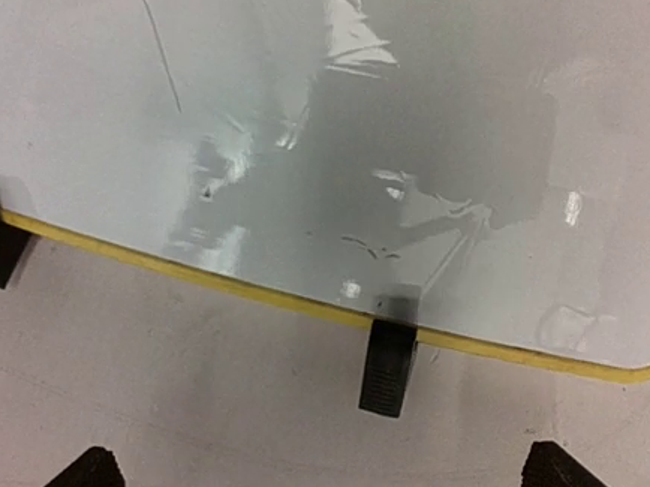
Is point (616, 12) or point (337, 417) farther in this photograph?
point (337, 417)

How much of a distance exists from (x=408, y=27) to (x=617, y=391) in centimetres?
15.4

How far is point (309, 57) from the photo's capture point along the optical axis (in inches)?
4.80

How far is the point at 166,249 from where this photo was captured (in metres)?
0.161

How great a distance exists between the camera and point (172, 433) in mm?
170

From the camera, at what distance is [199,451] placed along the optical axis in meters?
0.168

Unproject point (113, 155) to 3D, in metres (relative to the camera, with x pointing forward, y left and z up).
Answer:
(0.147, 0.065, 0.027)

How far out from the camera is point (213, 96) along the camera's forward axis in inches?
5.19

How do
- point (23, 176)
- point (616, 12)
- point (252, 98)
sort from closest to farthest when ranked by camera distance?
point (616, 12) < point (252, 98) < point (23, 176)

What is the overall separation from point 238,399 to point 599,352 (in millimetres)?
123

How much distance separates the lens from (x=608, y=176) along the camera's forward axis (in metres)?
0.121

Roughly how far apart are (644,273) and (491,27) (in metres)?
0.084

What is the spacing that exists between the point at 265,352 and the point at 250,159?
7.4 cm

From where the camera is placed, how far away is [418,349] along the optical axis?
17.9 centimetres

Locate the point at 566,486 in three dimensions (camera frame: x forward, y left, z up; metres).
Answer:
(0.074, -0.041, -0.041)

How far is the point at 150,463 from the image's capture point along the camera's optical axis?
16.6cm

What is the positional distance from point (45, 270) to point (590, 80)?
20.2 centimetres

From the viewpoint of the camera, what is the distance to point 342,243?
0.147m

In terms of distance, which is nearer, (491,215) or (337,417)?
(491,215)

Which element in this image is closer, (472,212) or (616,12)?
(616,12)

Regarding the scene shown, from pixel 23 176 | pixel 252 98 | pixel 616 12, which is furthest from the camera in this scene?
pixel 23 176

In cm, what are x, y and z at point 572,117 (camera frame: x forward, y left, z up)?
(11.6, -6.2, 3.1)

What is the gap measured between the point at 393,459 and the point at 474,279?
0.070 m
